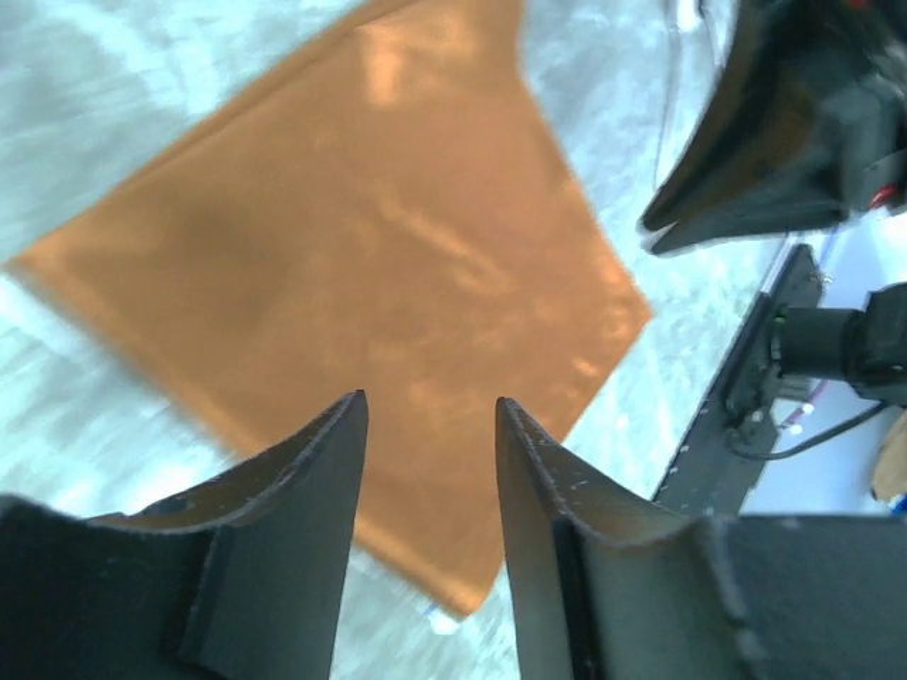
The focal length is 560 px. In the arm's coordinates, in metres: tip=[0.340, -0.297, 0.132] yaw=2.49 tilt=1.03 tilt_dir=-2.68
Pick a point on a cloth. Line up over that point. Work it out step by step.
Cloth: pixel (376, 225)
Where the gripper would land: (286, 381)
Gap right in the image ≈ 0.042 m
Gap up in the image ≈ 0.072 m
Image right, in the arm's axes = (cos(yaw), sin(yaw)) = (cos(2.49), sin(2.49)) = (-0.795, 0.606)
Image up, in the arm's axes = (-sin(yaw), cos(yaw)) = (-0.606, -0.795)
Move = gap right × image right + gap up × image up = 0.042 × (-0.795, 0.606) + 0.072 × (-0.606, -0.795) = (-0.077, -0.032) m
New position = tip + move = (0.340, -0.297) + (-0.077, -0.032) = (0.263, -0.329) m
Length of the move = √((-0.077)² + (-0.032)²) = 0.083 m
Lined up before moving (within 0.02 m)? 0.083 ≥ 0.02, so no
